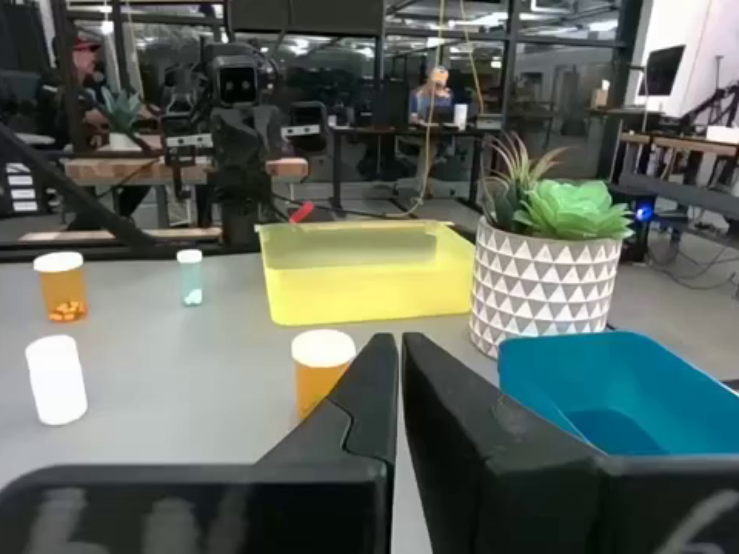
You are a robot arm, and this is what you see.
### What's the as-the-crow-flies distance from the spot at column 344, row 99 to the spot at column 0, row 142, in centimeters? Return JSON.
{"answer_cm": 383.1}

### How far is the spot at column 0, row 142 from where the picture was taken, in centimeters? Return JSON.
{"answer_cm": 61.7}

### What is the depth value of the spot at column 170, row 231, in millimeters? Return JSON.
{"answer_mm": 816}

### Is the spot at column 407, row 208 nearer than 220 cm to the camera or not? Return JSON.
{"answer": false}

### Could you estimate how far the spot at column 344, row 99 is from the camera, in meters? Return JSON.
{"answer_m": 4.203}

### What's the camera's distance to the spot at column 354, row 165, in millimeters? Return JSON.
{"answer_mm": 4737}

